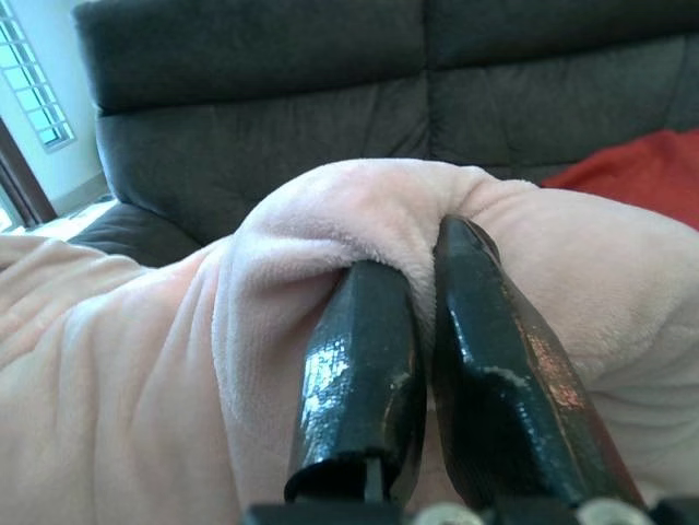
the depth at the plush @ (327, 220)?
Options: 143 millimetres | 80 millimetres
80 millimetres
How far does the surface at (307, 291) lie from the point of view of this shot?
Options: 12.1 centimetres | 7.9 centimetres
7.9 centimetres
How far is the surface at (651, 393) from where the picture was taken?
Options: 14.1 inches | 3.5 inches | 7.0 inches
3.5 inches
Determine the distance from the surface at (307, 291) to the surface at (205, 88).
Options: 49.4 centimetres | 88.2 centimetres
88.2 centimetres
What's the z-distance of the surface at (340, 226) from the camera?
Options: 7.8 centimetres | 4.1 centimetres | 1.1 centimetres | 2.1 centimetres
7.8 centimetres
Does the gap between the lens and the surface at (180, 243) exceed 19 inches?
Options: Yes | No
Yes
